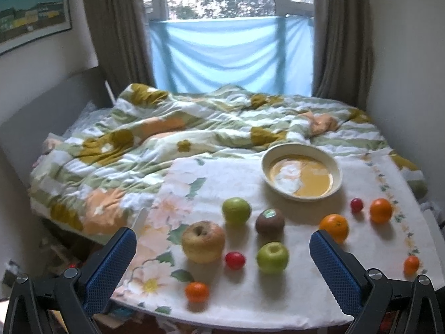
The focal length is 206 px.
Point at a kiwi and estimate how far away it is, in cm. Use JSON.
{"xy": [270, 221], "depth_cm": 33.6}
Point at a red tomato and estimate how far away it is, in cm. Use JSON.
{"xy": [234, 259], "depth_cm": 30.5}
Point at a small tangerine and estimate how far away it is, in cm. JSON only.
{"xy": [196, 291], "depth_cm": 26.0}
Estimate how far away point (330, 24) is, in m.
1.020
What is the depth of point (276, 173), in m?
0.479
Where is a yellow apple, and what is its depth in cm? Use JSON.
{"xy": [204, 242], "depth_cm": 29.4}
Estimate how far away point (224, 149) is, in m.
0.901
